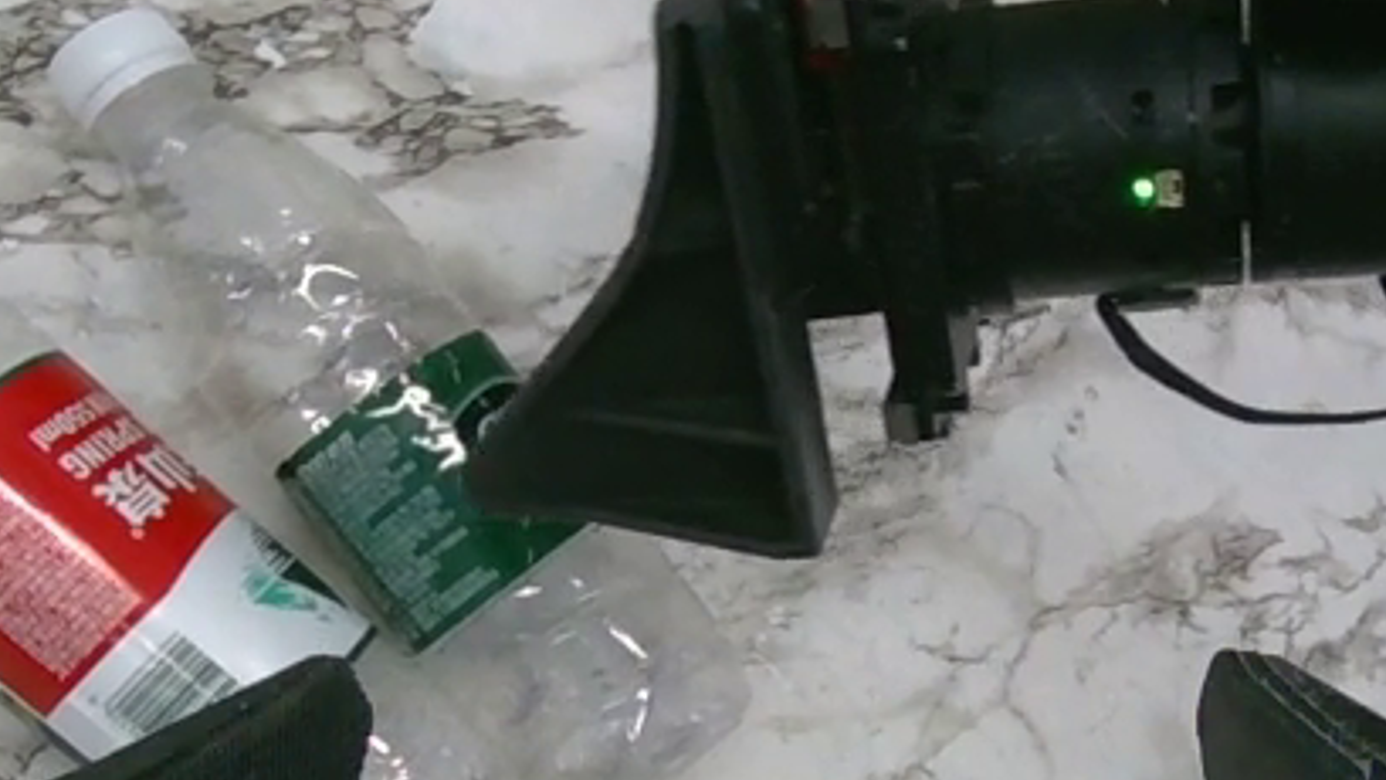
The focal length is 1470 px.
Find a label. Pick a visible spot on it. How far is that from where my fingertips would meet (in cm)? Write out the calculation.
Where the fingertips would meet: pixel (777, 683), depth ≈ 14.9 cm
Label: pixel (42, 540), depth ≈ 28.9 cm
Ahead = object depth - fingertip depth = 28.9 - 14.9 = 14.0 cm
Right of the fingertips ≈ -15.3 cm
Down from the fingertips ≈ -1.0 cm
Total distance = √(ahead² + right² + down²) = √(14.0² + (-15.3)² + (-1.0)²) = 20.8 cm
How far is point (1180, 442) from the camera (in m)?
0.563
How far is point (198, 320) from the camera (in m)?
0.381
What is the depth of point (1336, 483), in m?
0.606
